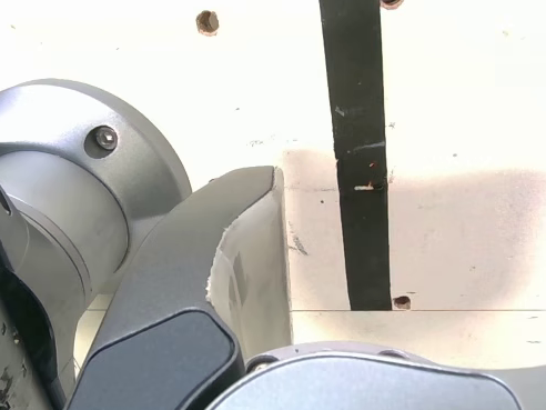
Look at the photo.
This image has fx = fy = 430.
[request] Estimate how far from the lens the spot at (191,12) is. Tell me briefly.
[reply] I'd estimate 15.5 centimeters.
[request] is the spot at (147,60) further away than 10 centimeters from cam
Yes or no?
[reply] yes
[request] For this image, determine the depth of the spot at (202,68). Tell me briefly.
[reply] 16.4 centimeters or so.
[request] Please estimate how far the spot at (336,229) lies from the spot at (494,322). Tell me briefly.
[reply] My estimate is 9.1 centimeters.
[request] which of the spot at (56,59) and the spot at (494,322) does the camera see from farther away
Tell me briefly.
[reply] Farther: the spot at (494,322)
